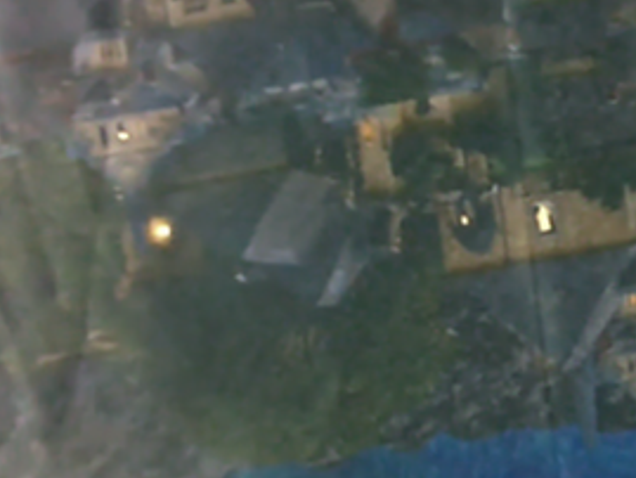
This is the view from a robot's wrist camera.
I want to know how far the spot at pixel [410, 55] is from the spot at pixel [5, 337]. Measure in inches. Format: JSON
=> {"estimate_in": 5.4}
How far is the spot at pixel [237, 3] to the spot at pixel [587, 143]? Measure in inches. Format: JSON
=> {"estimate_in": 4.1}
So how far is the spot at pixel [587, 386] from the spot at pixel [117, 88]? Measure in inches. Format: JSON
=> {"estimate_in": 6.1}
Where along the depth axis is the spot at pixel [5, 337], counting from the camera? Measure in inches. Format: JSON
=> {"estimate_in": 12.4}
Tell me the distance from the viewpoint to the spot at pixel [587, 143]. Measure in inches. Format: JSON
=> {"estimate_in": 11.3}
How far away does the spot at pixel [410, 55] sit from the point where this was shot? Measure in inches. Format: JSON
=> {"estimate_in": 11.7}
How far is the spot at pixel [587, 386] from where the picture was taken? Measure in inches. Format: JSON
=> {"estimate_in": 11.2}
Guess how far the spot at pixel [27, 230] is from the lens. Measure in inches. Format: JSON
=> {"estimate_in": 12.4}
